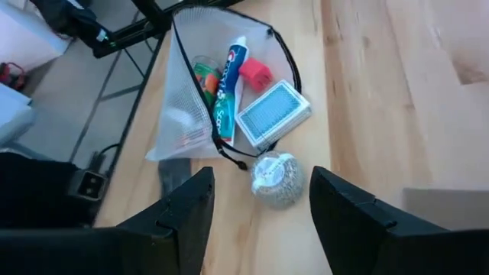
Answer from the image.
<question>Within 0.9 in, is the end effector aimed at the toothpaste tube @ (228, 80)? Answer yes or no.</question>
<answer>no</answer>
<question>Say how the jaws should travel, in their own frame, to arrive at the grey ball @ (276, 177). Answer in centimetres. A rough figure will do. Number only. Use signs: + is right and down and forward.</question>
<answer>2, 8, 14</answer>
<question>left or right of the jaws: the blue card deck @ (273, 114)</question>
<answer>right</answer>
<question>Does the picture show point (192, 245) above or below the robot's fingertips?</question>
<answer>below</answer>
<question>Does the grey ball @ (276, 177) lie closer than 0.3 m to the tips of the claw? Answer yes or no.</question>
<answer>yes</answer>
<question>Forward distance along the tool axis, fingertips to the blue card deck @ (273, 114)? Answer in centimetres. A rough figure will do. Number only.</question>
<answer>23</answer>
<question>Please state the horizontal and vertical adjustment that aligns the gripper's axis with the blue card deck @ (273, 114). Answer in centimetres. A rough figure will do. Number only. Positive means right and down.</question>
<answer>3, 3</answer>
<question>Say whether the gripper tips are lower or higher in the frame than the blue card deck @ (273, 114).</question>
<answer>lower</answer>
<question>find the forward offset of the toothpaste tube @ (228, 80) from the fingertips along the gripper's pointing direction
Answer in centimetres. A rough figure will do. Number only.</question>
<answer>30</answer>
